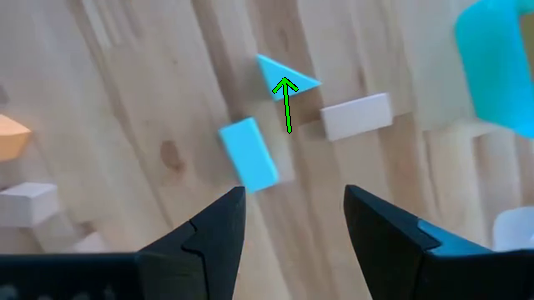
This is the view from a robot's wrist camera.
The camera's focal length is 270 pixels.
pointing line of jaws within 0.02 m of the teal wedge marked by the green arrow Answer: no
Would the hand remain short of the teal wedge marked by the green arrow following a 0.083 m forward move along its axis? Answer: yes
